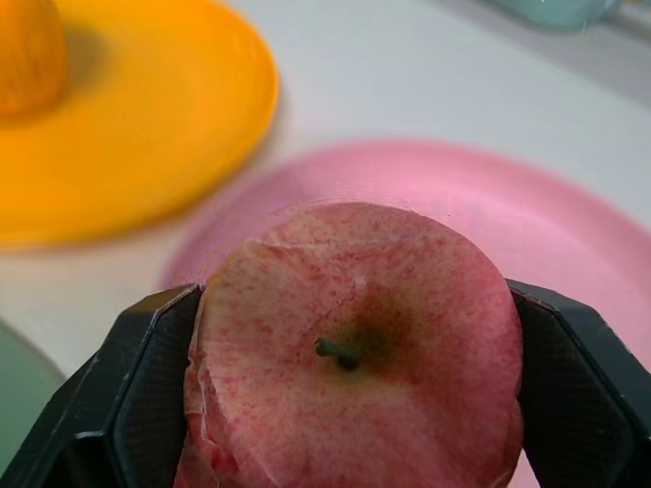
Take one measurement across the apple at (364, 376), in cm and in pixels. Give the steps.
Actual size: about 5.6 cm
Endpoints: (186, 376), (520, 376)
Apparent size = 520 - 186 = 334 px
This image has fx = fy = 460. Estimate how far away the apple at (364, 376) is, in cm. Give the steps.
Distance from the camera = focal length * actual size / apparent size = 460 * 5.6 / 334 = 7.7 cm
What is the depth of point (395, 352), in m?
0.078
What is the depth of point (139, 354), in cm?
6.7
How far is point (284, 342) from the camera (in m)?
0.079
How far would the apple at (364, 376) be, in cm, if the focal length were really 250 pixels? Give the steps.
Distance from the camera = focal length * actual size / apparent size = 250 * 5.6 / 334 = 4.2 cm
